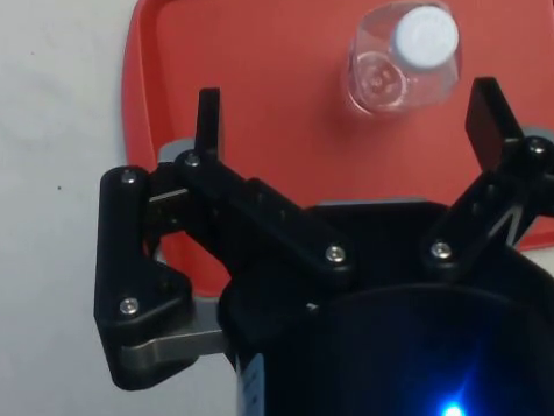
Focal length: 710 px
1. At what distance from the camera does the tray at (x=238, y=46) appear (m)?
0.584 m, roughly.
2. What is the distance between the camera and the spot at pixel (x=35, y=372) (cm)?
Roughly 60.8 cm.
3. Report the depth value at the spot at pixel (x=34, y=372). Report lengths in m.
0.608 m or so.
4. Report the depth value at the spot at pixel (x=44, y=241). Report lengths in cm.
About 60.1 cm from the camera.
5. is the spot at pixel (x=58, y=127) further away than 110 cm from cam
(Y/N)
N
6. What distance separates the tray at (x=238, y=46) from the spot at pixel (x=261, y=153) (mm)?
About 91 mm, straight-line.
